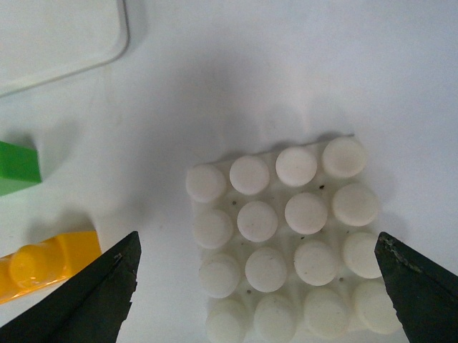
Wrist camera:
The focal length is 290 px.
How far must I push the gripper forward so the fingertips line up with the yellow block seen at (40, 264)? 5.0 cm.
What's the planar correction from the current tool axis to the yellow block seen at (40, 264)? 12.8 cm to the left, then 6.9 cm down.
